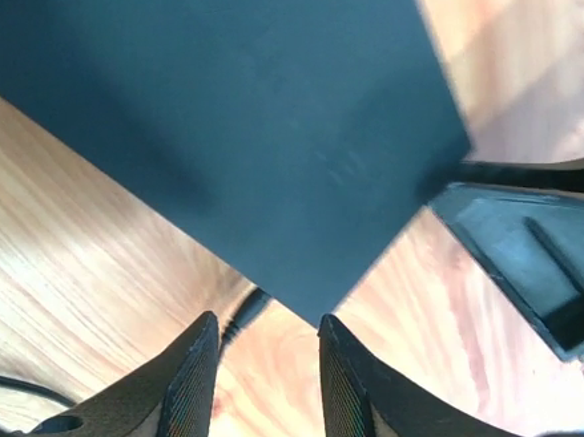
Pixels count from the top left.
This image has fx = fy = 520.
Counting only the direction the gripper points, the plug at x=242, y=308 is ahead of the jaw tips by 31 millimeters.
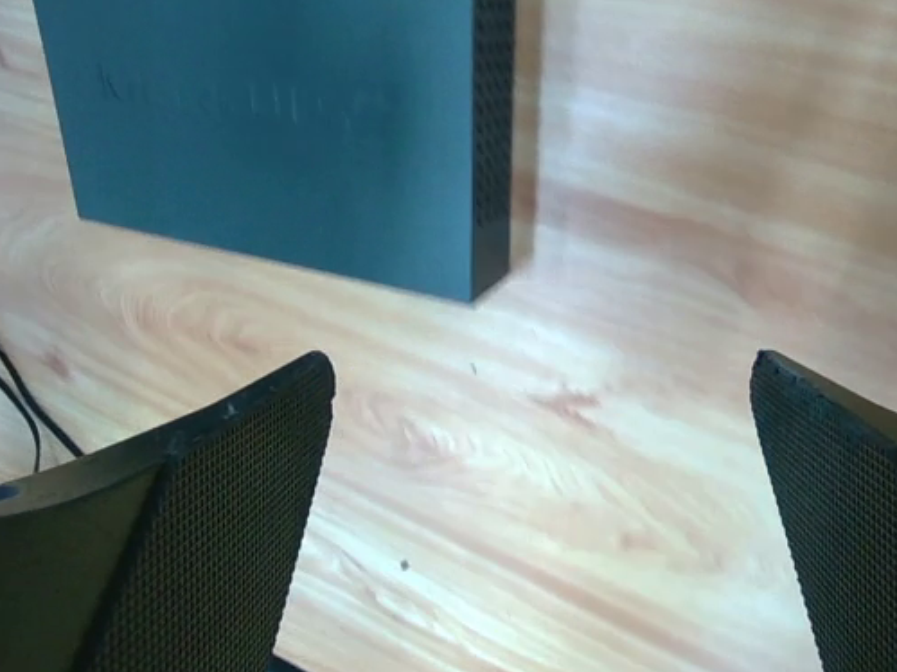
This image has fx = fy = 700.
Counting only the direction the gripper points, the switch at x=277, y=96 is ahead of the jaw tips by 83 millimeters.
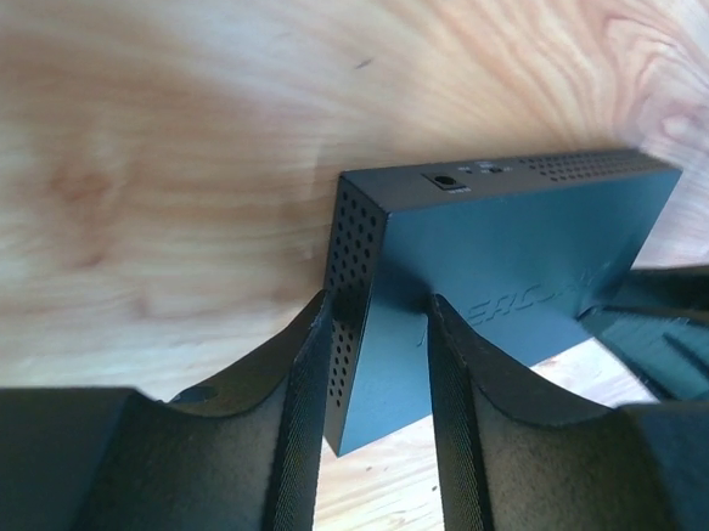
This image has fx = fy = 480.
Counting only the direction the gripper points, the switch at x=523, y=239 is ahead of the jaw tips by 22 millimeters.
